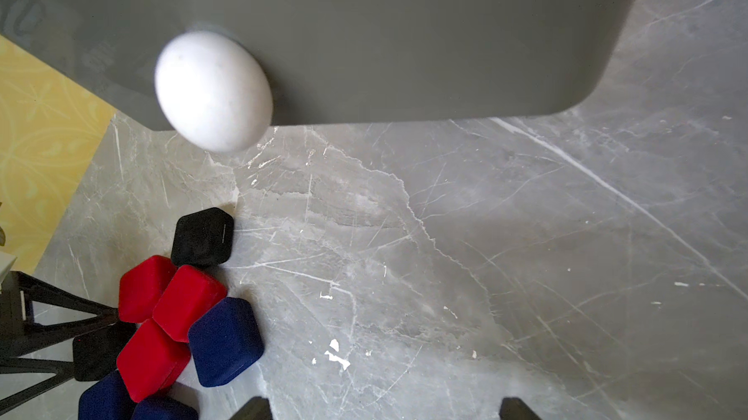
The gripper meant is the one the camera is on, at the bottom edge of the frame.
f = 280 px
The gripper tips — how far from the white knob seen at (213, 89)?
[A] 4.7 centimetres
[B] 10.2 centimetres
[B]

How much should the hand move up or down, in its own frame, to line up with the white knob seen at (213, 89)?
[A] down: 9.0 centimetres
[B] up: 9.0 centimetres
[B]

